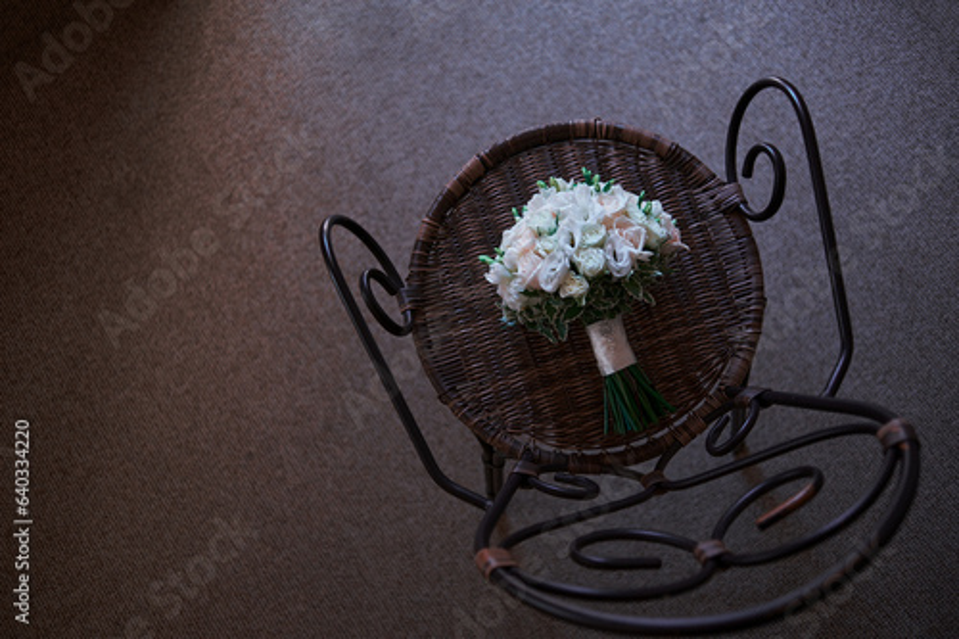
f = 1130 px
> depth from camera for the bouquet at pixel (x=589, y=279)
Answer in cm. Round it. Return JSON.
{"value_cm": 118}
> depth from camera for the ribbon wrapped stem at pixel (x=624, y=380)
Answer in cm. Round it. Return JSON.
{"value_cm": 126}
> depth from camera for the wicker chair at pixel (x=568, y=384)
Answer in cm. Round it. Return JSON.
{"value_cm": 131}
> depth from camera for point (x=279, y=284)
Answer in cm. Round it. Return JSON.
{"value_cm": 171}
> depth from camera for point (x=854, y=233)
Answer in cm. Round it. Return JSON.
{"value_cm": 164}
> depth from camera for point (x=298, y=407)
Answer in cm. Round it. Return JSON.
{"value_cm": 166}
